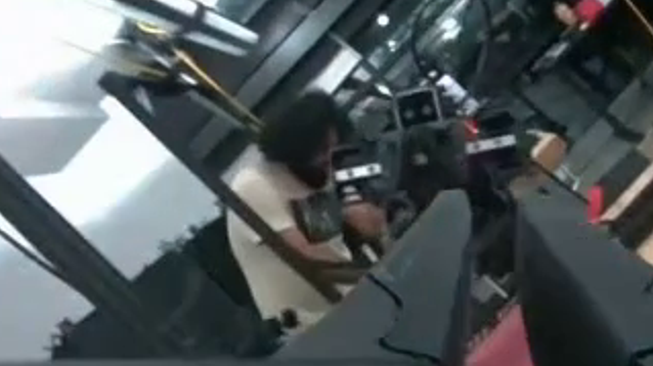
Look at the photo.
The distance from the surface at (x=191, y=232) to the surface at (x=13, y=113) is 0.99 m.
From where the picture was taken, the surface at (x=86, y=213) is about 3.66 m away.
Between the surface at (x=375, y=17) and the surface at (x=269, y=48), the distance is 0.60 m.
From where the picture was taken, the surface at (x=375, y=17) is about 3.65 m away.
Along the camera's viewing axis, the surface at (x=13, y=113) is 3.36 m out.
The straight-line distance between the surface at (x=80, y=117) and the surface at (x=86, y=213) is 0.49 m.
